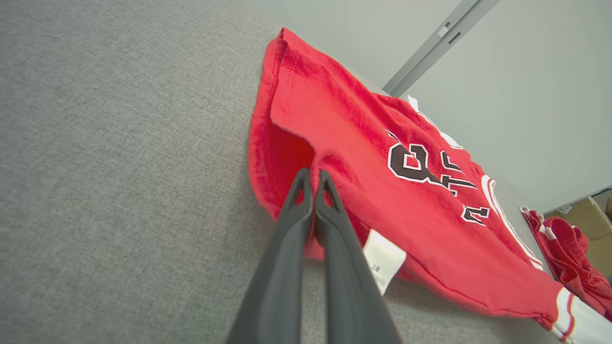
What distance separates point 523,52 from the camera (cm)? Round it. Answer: I'd say 59 centimeters.
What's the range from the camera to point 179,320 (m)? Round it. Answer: Close to 0.11 meters.
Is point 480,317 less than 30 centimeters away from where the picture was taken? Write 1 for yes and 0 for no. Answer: 1
